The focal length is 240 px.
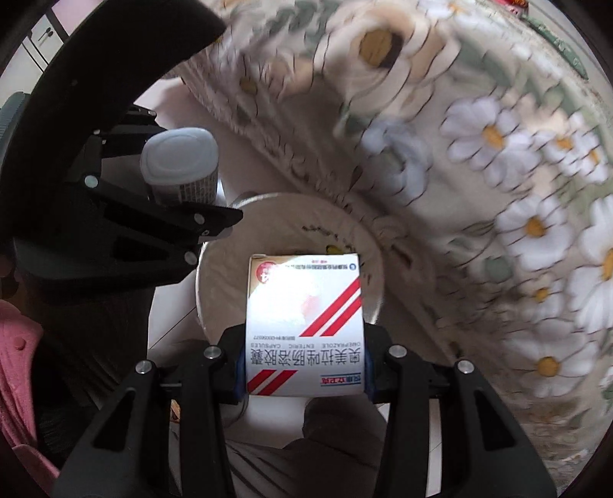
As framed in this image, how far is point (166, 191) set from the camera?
4.04 inches

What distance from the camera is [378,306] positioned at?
26.6 centimetres

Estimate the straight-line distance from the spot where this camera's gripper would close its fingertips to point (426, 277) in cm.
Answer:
10.3

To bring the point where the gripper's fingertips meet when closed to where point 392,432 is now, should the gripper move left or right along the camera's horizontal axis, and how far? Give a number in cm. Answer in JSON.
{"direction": "right", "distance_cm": 2.3}

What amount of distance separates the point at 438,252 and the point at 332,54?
0.137 m

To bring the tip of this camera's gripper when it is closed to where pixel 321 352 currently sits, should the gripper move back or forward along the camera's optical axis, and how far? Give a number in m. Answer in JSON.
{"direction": "back", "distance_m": 0.052}

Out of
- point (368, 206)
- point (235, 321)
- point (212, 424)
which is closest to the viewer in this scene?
point (212, 424)

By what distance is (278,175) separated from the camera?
62.9cm

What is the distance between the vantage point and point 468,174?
0.300 ft

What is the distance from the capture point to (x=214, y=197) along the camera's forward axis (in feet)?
0.441

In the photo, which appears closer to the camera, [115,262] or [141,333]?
[115,262]

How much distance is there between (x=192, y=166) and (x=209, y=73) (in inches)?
7.91

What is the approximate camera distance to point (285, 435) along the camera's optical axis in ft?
1.538

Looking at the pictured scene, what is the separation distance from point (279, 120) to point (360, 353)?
200mm

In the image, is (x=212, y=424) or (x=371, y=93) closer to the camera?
(x=212, y=424)

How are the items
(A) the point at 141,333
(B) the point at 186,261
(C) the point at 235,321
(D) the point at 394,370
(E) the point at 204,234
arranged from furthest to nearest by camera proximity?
(C) the point at 235,321
(A) the point at 141,333
(E) the point at 204,234
(B) the point at 186,261
(D) the point at 394,370

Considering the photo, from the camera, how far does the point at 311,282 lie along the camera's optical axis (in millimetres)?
87

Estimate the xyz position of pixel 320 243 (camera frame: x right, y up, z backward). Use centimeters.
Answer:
(3.1, 1.4, -44.9)

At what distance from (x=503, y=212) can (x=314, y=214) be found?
0.916 feet

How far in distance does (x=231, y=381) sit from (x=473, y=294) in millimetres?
137

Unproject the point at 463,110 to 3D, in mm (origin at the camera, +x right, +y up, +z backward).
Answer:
(78, 69, -79)

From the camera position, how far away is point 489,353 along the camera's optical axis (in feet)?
0.430

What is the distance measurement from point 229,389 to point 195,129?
13.5cm

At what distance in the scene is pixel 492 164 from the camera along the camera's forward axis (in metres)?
0.080

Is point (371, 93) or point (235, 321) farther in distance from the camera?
point (235, 321)

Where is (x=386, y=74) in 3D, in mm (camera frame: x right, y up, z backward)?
(44, 94, -94)

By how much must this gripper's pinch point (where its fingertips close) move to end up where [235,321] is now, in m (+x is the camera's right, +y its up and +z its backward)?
(-0.116, -0.082, -0.242)
